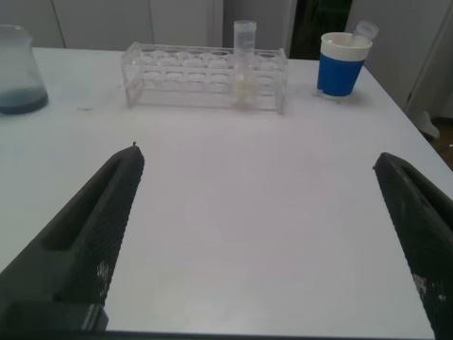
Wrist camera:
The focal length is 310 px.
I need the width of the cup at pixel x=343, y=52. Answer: Around 0.065 m, I'd say.
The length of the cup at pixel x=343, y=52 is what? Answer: 0.108 m, roughly.
